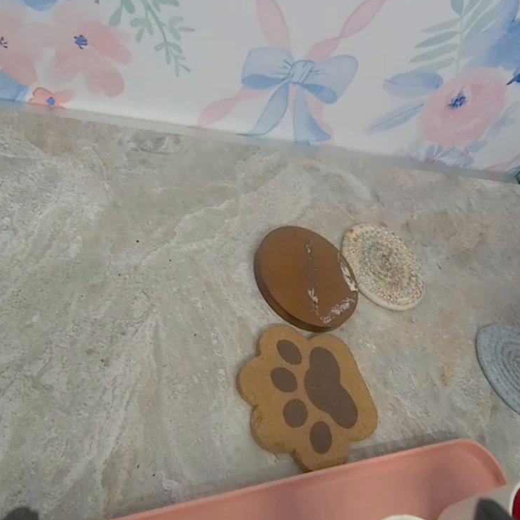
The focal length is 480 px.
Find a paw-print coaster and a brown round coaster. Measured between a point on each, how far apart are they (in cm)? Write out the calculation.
Paw-print coaster: pixel (302, 384), depth ≈ 38.5 cm
Brown round coaster: pixel (307, 285), depth ≈ 44.2 cm
Difference in the image plane ≈ 7.3 cm
Depth difference = 44.2 − 38.5 = 5.7 cm
Distance = √(difference in the image plane² + depth difference²) = √(7.3² + 5.7²) = 9.3 cm
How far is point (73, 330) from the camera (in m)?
0.343
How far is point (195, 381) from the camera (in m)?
0.357
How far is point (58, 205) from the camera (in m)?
0.397
